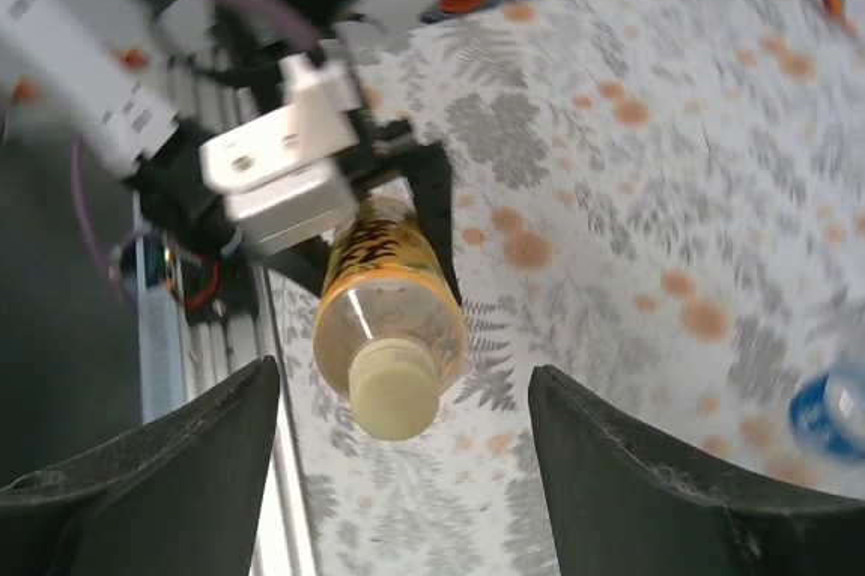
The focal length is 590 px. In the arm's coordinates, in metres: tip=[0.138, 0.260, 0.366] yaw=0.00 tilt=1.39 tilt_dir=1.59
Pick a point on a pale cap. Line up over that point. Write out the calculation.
Pale cap: pixel (393, 388)
Spot straight below the gripper: (450, 555)
Error right in the picture ≈ -0.008 m
Error up in the picture ≈ 0.013 m
Picture right, in the arm's axes = (cos(yaw), sin(yaw)) = (cos(0.00), sin(0.00)) = (1.000, 0.000)
Picture up, in the arm's axes = (-sin(yaw), cos(yaw)) = (0.000, 1.000)
Move = error right · picture right + error up · picture up = -0.008 · (1.000, 0.000) + 0.013 · (0.000, 1.000) = (-0.008, 0.013) m
Goal = tip + move = (0.138, 0.260) + (-0.008, 0.013) = (0.130, 0.273) m
Length of the move = √((-0.008)² + 0.013²) = 0.015 m
Lined up before moving (within 0.02 m)? 0.015 < 0.02, so yes
